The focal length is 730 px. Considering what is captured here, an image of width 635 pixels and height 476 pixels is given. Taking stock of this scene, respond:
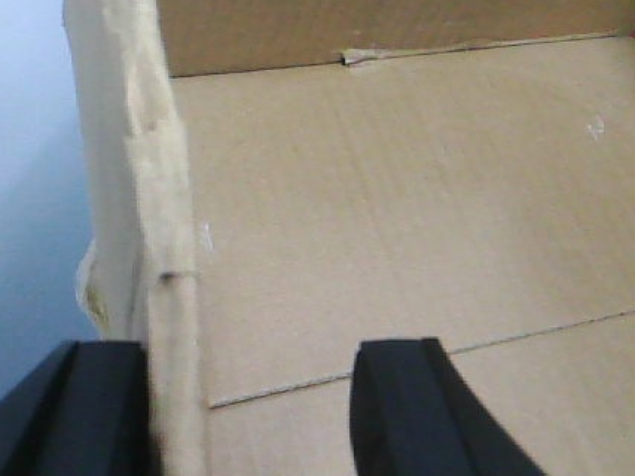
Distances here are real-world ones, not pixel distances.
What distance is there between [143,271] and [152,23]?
3.2cm

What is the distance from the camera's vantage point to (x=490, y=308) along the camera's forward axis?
0.33m

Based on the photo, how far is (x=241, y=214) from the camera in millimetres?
314

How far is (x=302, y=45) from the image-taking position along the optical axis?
0.34 m

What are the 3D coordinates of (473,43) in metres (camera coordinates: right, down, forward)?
(0.080, -0.100, 0.382)

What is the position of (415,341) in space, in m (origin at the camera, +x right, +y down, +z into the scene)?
(0.013, 0.014, 0.105)

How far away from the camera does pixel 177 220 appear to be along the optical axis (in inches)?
3.45

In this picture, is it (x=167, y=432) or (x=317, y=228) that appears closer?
(x=167, y=432)

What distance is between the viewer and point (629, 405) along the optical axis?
32.8 cm

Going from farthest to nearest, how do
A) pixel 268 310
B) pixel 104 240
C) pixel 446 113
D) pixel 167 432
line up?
pixel 446 113, pixel 268 310, pixel 104 240, pixel 167 432

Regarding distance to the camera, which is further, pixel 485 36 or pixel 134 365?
pixel 485 36

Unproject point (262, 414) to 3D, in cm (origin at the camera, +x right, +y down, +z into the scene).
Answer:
(-2.1, 6.5, 27.6)

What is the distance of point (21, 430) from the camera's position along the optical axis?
0.08 meters

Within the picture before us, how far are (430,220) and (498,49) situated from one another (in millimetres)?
115

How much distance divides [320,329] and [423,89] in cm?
13.9

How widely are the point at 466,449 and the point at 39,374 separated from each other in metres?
0.05

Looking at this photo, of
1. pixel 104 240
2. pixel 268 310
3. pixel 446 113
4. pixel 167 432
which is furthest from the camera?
pixel 446 113

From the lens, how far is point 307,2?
1.016 ft

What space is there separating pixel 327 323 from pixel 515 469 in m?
0.22

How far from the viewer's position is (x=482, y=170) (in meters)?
0.36

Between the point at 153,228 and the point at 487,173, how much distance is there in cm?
28.9

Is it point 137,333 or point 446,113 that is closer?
point 137,333

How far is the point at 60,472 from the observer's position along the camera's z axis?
80 mm
